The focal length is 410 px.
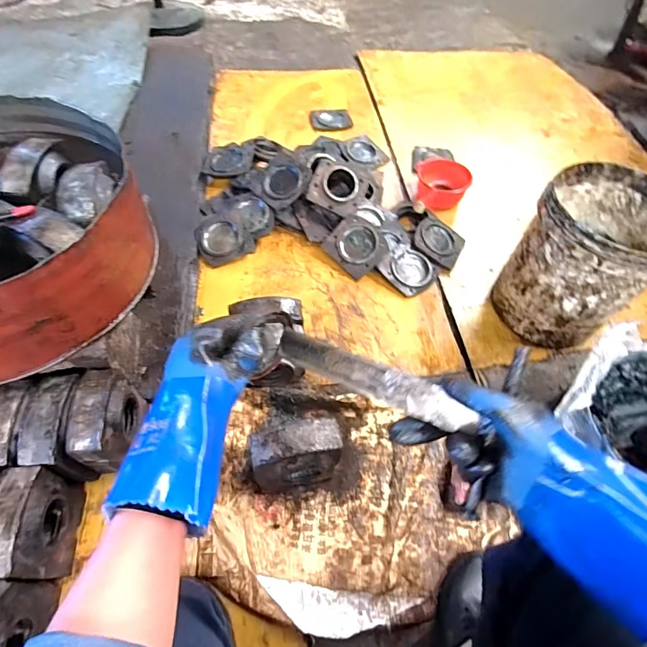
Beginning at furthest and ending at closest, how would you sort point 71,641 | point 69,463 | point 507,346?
point 507,346 → point 69,463 → point 71,641

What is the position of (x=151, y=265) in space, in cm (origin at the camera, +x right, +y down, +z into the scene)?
(-34.0, -11.4, 80.9)

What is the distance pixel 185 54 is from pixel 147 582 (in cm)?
198.4

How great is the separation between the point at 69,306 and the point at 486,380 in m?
0.81

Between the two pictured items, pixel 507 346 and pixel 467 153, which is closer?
pixel 507 346

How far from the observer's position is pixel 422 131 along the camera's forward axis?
4.940 ft

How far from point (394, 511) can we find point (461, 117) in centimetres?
142.8

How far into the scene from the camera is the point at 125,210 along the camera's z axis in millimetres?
710

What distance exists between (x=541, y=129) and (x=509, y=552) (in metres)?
1.47

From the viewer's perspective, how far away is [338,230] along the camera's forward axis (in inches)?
42.99

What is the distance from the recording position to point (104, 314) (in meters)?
0.71

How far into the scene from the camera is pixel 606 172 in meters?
0.87

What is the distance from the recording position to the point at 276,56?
73.30 inches

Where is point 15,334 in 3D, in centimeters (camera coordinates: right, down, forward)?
(-46.2, 1.7, 61.4)

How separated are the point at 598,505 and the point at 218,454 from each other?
288 mm

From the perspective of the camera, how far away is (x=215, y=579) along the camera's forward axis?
27.54 inches

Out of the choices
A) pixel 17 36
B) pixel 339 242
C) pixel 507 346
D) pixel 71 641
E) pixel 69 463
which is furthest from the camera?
pixel 17 36

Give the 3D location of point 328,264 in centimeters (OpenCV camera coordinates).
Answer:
(1.3, -15.7, 109.7)

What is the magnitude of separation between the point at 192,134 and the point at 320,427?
3.853 feet

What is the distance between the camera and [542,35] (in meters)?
2.08

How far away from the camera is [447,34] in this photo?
1.93 meters

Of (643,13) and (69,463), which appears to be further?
(643,13)

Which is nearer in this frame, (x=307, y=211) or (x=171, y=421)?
(x=171, y=421)
